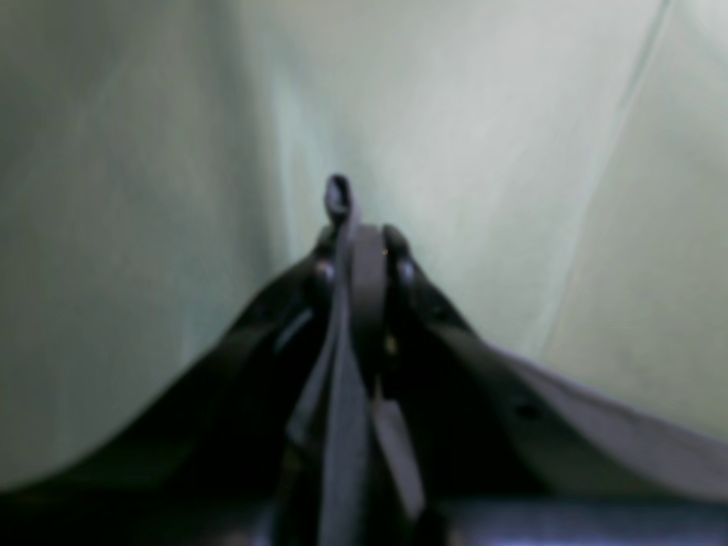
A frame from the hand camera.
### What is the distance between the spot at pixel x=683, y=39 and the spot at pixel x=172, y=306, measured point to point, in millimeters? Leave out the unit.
346

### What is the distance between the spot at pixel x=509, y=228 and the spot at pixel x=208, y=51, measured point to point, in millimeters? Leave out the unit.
182

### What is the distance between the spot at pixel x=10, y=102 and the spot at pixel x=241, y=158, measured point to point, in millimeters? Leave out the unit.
114

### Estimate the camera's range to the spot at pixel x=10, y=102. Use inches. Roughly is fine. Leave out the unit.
8

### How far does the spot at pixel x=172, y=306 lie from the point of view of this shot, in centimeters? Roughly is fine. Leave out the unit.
18

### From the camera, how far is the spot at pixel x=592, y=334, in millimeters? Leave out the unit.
203

